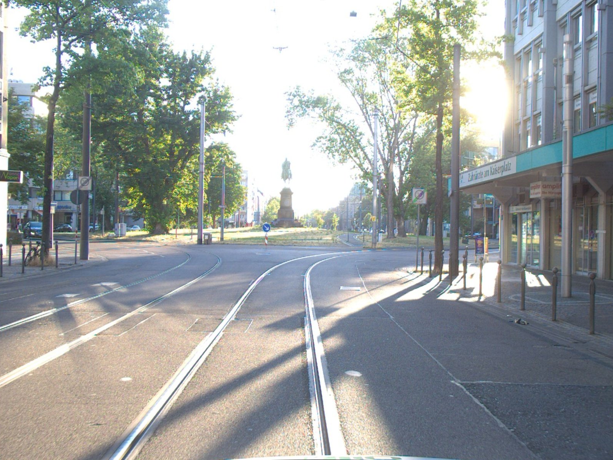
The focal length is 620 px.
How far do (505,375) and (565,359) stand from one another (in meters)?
1.43

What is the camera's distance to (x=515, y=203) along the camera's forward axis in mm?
27540

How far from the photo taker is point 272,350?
25.9ft

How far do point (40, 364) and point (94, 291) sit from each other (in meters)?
8.15

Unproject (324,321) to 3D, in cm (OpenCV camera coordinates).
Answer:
(31, 147, 1042)

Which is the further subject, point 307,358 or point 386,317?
point 386,317

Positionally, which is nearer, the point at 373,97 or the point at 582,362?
the point at 582,362

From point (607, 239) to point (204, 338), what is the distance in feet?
49.6

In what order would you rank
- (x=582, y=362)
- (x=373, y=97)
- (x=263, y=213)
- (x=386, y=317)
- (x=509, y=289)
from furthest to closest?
1. (x=373, y=97)
2. (x=263, y=213)
3. (x=509, y=289)
4. (x=386, y=317)
5. (x=582, y=362)

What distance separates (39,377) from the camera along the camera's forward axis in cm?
633

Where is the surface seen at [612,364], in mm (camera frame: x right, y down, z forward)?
(3718, 1554, 7447)

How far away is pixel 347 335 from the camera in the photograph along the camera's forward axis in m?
9.03

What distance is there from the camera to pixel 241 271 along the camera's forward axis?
21.6m

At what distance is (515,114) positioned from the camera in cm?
2851

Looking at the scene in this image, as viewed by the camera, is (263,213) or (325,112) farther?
(325,112)

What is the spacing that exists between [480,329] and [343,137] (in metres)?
50.6

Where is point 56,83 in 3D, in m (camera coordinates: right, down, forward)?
(-9.50, -5.31, 23.68)

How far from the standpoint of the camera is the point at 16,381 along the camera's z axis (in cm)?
617

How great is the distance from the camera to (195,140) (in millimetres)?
61447

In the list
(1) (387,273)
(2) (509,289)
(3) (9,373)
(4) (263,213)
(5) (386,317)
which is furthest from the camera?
(4) (263,213)

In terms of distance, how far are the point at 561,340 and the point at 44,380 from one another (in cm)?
708

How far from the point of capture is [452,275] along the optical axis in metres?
21.9

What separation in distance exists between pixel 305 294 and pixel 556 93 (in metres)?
14.4
